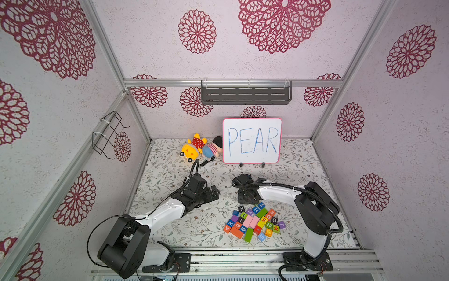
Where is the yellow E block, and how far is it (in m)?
(261, 223), 0.844 m
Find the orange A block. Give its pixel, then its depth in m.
(226, 228), 0.836 m
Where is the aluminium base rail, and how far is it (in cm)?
(347, 261), 77.1 cm
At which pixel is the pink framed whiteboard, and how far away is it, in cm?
(245, 140), 103.4 cm
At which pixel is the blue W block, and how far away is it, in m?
(230, 223), 0.856 m
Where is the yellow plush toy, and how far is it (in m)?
(190, 150), 1.076 m
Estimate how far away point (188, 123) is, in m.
1.18
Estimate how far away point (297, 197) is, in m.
0.52
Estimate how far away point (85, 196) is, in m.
0.71
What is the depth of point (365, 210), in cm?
83.5
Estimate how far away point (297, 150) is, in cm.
117.6
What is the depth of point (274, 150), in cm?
105.8
